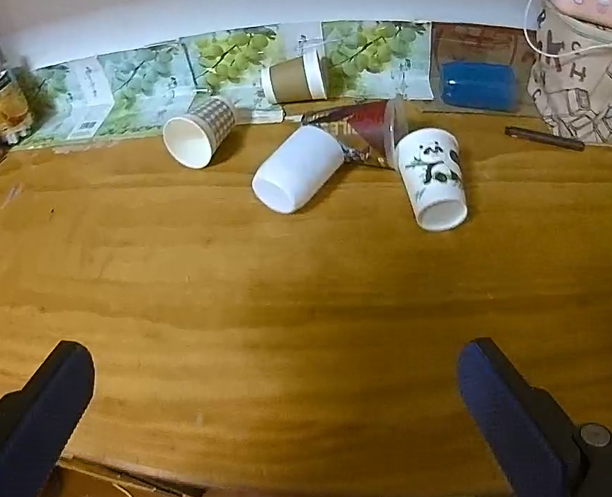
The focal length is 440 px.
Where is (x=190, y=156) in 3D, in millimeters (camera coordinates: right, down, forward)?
(-142, -113, 516)

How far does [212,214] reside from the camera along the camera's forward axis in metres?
0.471

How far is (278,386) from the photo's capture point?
1.127 feet

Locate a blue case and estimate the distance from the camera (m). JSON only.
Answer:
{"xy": [477, 86], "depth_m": 0.511}

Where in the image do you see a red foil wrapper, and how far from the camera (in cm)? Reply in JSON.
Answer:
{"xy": [363, 128], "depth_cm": 43.9}

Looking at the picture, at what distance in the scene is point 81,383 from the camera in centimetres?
9.5

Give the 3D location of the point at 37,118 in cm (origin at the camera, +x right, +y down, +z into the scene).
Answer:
(-49.8, -23.6, 67.4)

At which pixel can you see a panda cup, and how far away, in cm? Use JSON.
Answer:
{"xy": [434, 178], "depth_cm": 39.5}

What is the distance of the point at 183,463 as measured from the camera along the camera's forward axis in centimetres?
30.5

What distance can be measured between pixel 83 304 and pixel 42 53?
0.469 m

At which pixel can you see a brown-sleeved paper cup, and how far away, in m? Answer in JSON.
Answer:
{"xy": [296, 78], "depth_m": 0.546}

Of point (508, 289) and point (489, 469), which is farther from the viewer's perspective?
point (508, 289)

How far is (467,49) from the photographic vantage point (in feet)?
1.788

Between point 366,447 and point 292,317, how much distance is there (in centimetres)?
13.2

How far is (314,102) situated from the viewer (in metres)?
0.587

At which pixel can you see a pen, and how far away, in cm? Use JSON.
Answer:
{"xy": [544, 139], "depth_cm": 48.8}

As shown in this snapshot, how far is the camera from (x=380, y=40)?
21.71 inches

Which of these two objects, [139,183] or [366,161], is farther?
[139,183]

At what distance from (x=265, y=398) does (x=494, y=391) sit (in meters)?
0.273

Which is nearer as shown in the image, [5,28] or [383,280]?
[383,280]

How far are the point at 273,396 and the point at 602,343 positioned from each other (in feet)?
0.974

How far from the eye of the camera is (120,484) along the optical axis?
916 millimetres

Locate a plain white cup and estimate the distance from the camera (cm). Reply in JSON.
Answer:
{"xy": [297, 169], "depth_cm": 43.2}
